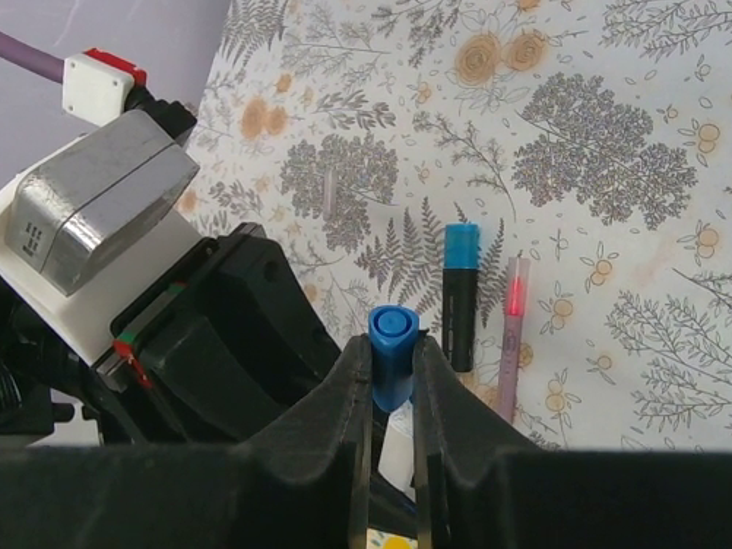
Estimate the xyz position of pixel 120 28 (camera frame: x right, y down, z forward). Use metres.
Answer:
(-0.271, -0.272, 0.647)

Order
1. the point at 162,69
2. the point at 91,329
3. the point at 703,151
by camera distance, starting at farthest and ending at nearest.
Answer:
1. the point at 162,69
2. the point at 703,151
3. the point at 91,329

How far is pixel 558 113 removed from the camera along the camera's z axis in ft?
1.24

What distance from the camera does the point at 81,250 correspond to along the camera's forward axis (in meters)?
0.14

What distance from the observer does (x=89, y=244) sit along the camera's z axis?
140 mm

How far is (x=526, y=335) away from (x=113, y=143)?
29.5 centimetres

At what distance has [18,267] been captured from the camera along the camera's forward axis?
0.536 ft

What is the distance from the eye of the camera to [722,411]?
295mm

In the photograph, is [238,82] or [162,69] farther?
[162,69]

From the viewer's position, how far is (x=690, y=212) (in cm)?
31.5

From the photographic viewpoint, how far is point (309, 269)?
537 millimetres

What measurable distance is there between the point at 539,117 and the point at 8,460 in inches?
15.56

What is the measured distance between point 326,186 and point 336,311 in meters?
0.11

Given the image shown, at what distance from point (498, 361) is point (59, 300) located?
29.2 centimetres

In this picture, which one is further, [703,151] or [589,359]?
[589,359]

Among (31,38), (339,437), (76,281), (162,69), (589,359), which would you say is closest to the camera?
(339,437)

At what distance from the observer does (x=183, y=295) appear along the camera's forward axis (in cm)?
19.0

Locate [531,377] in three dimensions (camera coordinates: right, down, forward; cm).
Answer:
(10.9, 6.8, 37.4)

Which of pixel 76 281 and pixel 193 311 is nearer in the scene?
pixel 76 281

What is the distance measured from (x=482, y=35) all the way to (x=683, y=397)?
0.946 ft

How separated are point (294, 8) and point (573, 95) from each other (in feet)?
1.11

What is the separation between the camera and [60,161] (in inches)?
5.65

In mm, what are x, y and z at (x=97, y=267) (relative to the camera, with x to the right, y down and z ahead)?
(-76, -2, 166)
